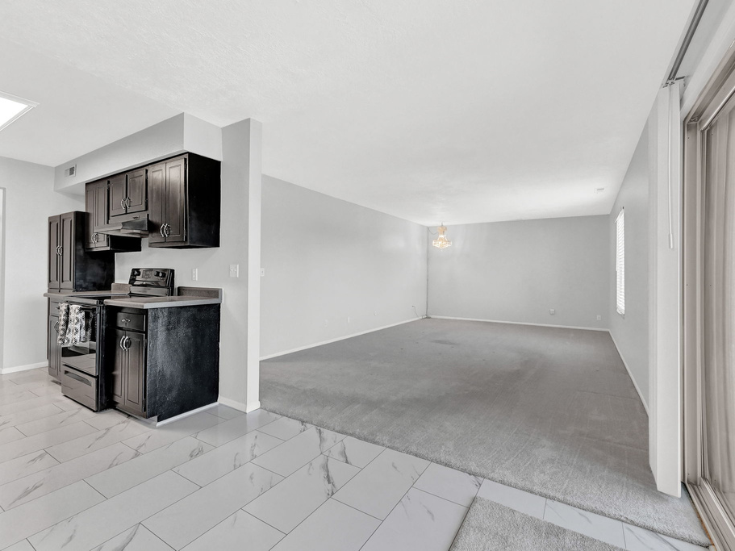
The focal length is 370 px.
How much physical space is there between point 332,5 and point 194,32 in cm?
81

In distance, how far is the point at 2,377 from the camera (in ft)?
13.1

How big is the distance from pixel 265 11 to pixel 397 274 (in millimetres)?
6818

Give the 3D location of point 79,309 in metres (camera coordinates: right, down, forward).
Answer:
(-2.42, 0.28, 3.07)

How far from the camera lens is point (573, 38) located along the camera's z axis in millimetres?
2128

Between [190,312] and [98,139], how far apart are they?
2.07 metres

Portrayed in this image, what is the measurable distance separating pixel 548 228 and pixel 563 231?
0.32 m

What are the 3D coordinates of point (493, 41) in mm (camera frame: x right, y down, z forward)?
(723, -1346, 2151)

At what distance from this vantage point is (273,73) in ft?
8.12

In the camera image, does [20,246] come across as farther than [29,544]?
Yes

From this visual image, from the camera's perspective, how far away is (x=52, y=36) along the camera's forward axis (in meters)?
2.07

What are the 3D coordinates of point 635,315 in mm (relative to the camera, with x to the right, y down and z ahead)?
(2672, 403, 3760)

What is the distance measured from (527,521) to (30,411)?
376 cm

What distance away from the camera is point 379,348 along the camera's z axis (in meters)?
5.80

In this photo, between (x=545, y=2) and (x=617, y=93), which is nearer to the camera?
(x=545, y=2)

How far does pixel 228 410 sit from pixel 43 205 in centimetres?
364

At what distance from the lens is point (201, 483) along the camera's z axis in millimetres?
2043

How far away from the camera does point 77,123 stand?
3.21m

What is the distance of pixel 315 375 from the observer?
13.8 ft

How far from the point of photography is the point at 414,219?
29.0ft

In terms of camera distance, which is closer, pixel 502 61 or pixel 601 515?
pixel 601 515

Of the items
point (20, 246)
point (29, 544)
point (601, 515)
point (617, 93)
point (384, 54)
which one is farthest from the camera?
point (20, 246)

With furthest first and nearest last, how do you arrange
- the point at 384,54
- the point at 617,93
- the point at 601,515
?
the point at 617,93
the point at 384,54
the point at 601,515
